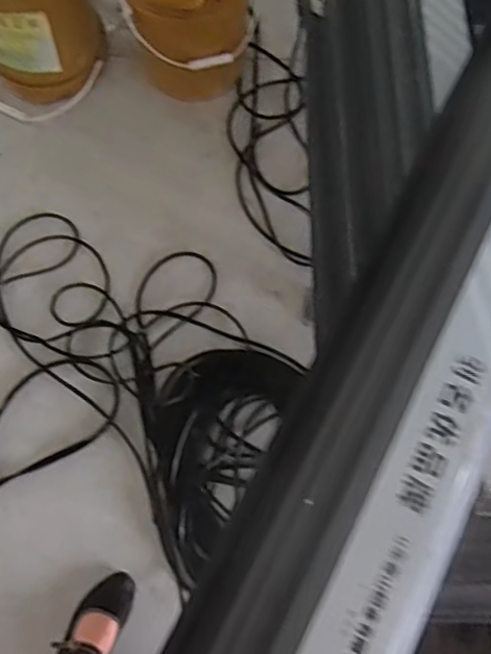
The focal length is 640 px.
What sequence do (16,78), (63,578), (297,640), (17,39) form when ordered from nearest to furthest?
1. (297,640)
2. (63,578)
3. (17,39)
4. (16,78)

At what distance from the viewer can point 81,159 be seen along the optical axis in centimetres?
158.7

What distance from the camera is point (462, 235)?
0.254m

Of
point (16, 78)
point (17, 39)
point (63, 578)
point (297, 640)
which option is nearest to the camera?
point (297, 640)

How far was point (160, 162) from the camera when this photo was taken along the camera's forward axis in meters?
1.597

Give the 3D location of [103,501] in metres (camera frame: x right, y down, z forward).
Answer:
(-0.292, 0.357, 1.302)

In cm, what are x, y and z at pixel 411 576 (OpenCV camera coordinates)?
(5.3, 8.0, 21.0)

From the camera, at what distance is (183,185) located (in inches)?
61.85

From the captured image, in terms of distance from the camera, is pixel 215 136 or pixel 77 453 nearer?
pixel 77 453

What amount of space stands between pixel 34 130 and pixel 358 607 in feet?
5.296

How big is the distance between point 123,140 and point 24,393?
69.2 centimetres

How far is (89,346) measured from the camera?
1.421m

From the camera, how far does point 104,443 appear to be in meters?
1.339

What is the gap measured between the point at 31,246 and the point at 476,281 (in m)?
1.397

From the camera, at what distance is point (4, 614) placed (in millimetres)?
1225

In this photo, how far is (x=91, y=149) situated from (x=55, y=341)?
0.521 meters

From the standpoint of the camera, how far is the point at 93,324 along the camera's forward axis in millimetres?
1435

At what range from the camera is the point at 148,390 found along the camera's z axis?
4.492 feet

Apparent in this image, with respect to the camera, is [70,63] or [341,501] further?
[70,63]

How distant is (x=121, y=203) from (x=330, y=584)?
4.707ft

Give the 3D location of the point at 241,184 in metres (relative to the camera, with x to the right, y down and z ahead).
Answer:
(-0.012, -0.350, 1.560)

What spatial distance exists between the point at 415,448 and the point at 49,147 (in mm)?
1550

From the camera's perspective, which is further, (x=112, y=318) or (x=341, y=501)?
(x=112, y=318)
